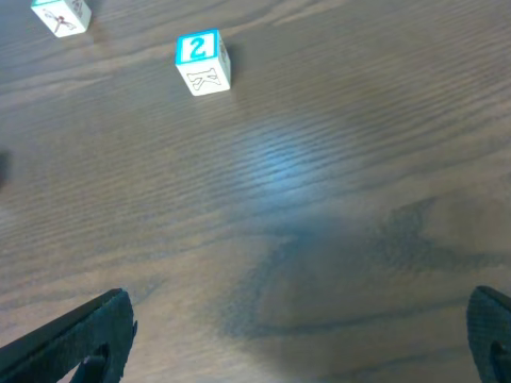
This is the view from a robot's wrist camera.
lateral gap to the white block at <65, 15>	left by 20 centimetres
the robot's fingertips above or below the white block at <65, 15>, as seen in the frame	below
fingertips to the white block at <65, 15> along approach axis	26 centimetres
